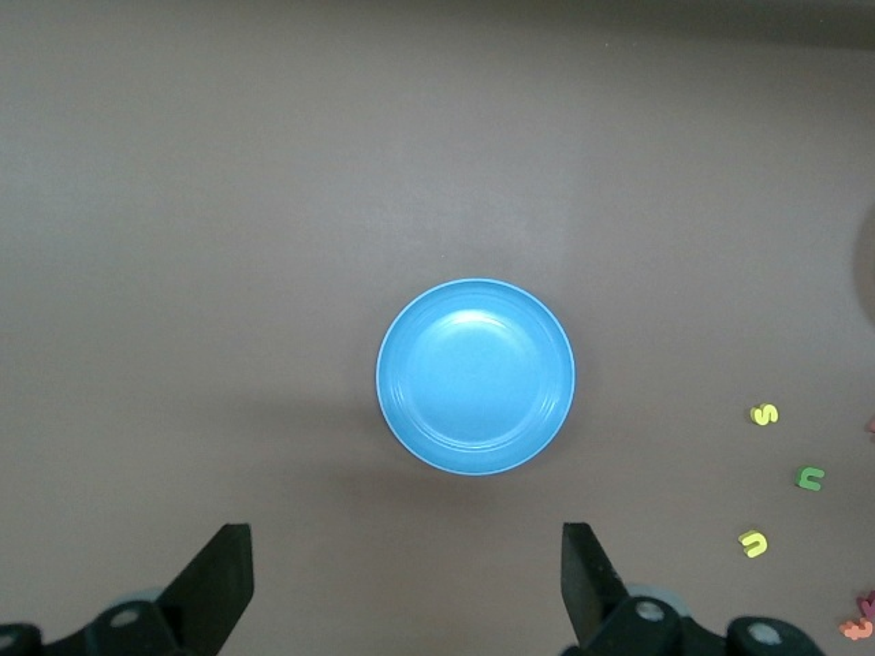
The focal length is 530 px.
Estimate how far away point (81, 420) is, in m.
0.545
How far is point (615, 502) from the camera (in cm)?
56.3
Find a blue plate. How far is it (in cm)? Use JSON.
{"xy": [475, 362], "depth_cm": 54.4}
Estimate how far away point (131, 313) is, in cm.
53.9
